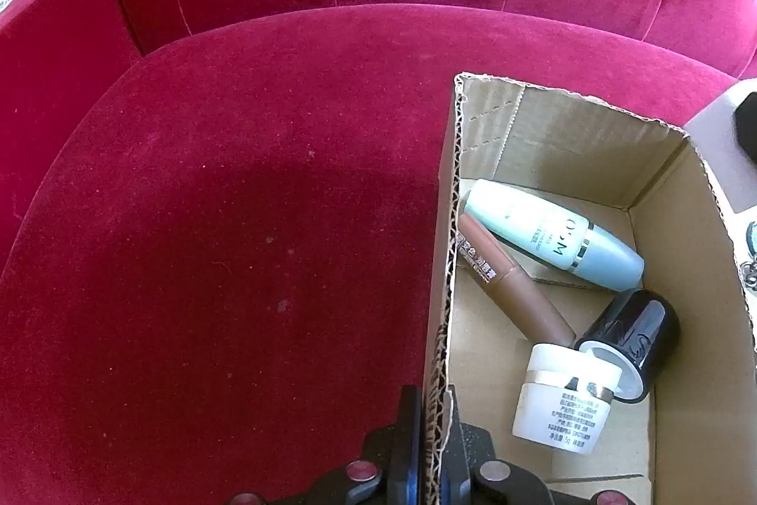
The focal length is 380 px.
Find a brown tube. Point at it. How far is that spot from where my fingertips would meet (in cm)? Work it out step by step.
Where the fingertips would meet: at (428, 396), depth ≈ 13.1 cm
Brown tube: at (497, 272), depth ≈ 15.6 cm
Ahead = object depth - fingertip depth = 15.6 - 13.1 = 2.5 cm
Right of the fingertips ≈ 2.8 cm
Down from the fingertips ≈ -4.5 cm
Straight-line distance = sqrt(ahead^2 + right^2 + down^2) = sqrt(2.5^2 + 2.8^2 + (-4.5)^2) = 5.9 cm
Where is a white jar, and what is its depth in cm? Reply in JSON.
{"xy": [568, 388], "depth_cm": 12.4}
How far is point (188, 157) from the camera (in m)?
0.204
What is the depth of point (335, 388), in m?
0.154
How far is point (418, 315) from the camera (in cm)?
16.8
